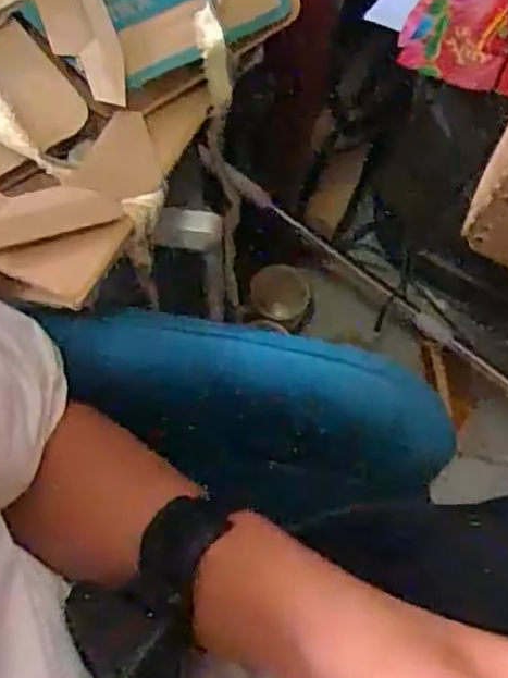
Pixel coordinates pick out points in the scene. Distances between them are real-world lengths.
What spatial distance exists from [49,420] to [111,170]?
15.3 centimetres

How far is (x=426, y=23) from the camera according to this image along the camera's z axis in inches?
25.99

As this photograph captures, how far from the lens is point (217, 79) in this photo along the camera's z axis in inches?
19.38

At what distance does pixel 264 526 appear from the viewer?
0.362 m

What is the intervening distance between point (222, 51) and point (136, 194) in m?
0.124

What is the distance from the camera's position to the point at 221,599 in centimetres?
33.8

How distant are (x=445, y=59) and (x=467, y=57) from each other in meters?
0.020

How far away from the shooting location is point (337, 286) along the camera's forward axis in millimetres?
969

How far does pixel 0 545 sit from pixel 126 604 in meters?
0.075

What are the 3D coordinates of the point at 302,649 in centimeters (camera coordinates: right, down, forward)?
(1.8, 11.7, 30.1)

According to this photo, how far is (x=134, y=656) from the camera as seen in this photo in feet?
1.133

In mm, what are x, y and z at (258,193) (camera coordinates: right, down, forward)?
(5, -182, 888)

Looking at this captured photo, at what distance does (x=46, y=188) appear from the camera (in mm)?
423

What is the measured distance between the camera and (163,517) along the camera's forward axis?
0.379 meters

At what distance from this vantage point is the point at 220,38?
47.4cm

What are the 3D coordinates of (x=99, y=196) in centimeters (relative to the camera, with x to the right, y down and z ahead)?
(-9.4, -8.6, 42.9)

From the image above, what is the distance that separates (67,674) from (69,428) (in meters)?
0.131
